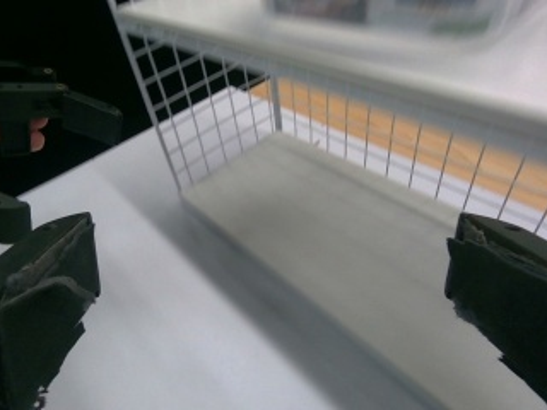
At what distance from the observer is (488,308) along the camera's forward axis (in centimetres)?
8.5

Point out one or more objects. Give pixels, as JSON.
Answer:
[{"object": "container", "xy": [388, 14]}]

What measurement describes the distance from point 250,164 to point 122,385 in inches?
9.99

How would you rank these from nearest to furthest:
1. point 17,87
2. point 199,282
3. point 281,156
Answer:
point 17,87
point 199,282
point 281,156

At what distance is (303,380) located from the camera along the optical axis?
0.26 meters

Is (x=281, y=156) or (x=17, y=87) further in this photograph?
(x=281, y=156)

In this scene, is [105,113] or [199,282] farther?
[199,282]

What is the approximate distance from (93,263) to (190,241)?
0.28 meters

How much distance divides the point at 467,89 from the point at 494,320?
0.08 metres

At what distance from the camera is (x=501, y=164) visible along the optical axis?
1.294 feet

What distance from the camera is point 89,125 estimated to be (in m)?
0.23

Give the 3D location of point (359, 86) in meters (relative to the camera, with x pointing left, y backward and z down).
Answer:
(-0.034, -0.150, -0.047)

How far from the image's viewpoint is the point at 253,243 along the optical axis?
1.103 feet

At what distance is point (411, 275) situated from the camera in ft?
0.97

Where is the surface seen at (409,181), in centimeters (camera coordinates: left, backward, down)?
(-13.5, -38.8, -2.3)

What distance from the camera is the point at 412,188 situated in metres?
0.39

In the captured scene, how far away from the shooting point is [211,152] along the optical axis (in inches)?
18.50

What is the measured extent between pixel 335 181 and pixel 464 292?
29.7 centimetres
